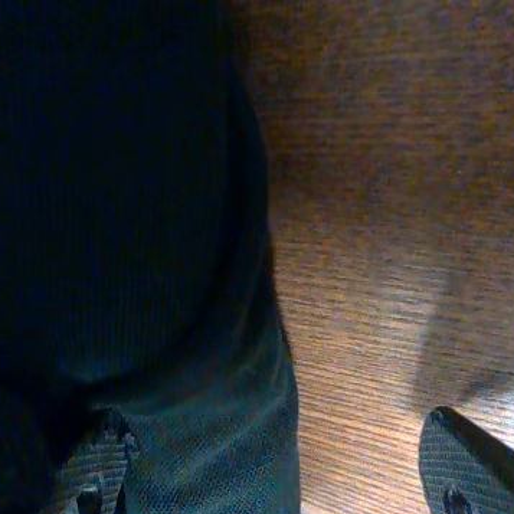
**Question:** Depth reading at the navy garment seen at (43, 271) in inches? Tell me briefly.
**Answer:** From the viewpoint of this photo, the navy garment seen at (43, 271) is 3 inches away.

